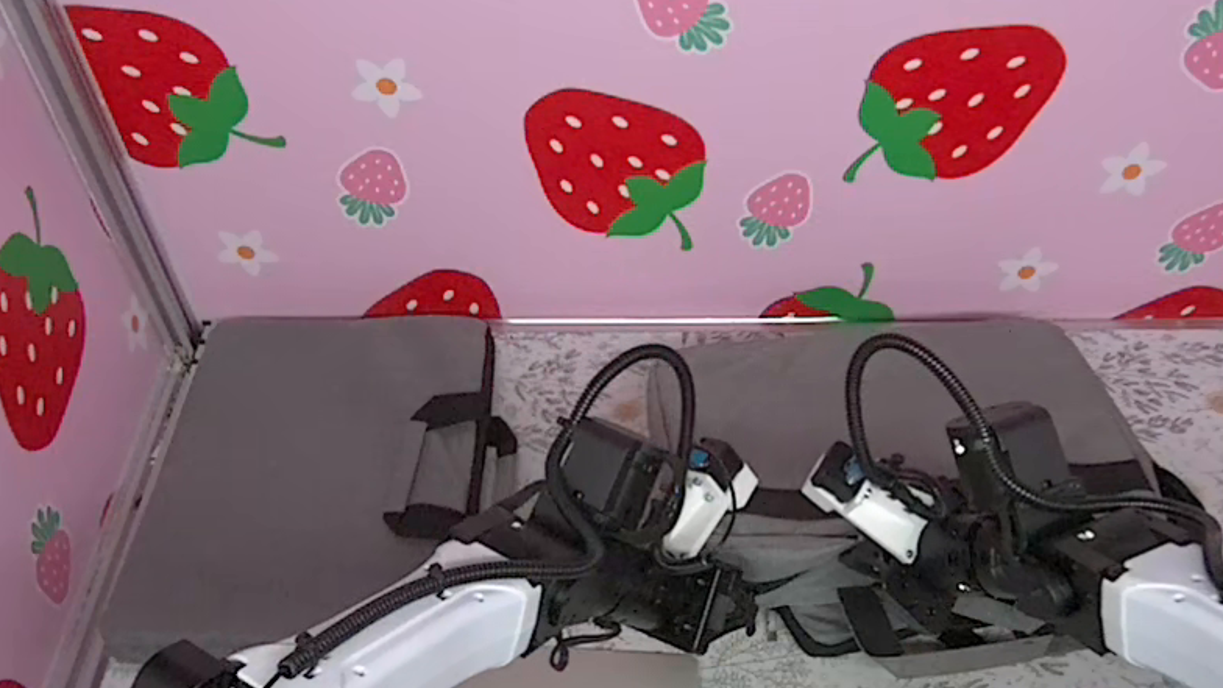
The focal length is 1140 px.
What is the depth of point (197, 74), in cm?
103.7
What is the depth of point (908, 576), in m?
0.799
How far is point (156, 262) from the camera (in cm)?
117.5
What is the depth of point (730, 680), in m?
0.976
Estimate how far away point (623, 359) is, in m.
0.740
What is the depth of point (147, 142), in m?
1.092
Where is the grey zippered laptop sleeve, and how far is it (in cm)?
(295, 454), 109.7 cm
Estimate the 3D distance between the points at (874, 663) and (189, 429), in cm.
66.4
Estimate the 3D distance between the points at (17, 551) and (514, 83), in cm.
60.4
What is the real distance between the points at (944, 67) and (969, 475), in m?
0.478
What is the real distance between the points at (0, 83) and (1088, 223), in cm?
102.3
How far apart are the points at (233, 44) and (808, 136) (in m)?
0.534
